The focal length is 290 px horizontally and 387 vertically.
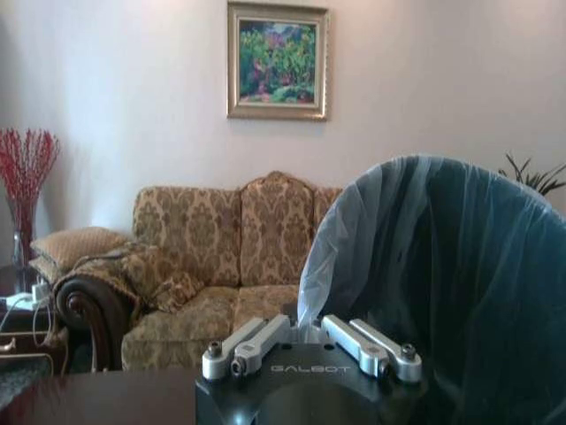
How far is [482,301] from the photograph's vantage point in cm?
22.8

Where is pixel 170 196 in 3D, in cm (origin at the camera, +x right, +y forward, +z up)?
(-81.1, 201.5, 9.5)

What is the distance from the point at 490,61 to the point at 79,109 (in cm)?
335.2

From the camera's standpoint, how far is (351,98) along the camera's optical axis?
7.708 ft

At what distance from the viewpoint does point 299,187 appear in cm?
213.9

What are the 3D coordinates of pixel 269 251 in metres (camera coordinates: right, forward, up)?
(-0.116, 2.043, -0.196)

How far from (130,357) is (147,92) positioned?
59.51 inches

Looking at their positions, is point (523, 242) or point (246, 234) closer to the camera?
point (523, 242)

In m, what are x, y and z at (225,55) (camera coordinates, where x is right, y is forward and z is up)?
(-0.464, 2.231, 0.926)

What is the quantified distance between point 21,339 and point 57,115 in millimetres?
1315

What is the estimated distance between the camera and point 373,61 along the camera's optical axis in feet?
7.674

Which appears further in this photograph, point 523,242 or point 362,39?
point 362,39

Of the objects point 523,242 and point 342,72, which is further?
point 342,72

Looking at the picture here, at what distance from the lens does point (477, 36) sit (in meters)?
2.393

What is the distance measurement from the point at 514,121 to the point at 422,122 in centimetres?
84.2

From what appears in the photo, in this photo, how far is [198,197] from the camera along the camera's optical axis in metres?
2.029

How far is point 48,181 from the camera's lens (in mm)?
2216

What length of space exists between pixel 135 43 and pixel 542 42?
335.8 cm

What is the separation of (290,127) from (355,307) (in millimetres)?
2165

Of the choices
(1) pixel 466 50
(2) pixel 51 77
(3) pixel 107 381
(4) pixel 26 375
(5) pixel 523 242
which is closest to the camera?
(5) pixel 523 242

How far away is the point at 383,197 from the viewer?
24.3cm

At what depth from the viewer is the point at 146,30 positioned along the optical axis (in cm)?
218.4

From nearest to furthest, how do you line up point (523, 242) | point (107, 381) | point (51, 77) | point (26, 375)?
1. point (523, 242)
2. point (107, 381)
3. point (26, 375)
4. point (51, 77)
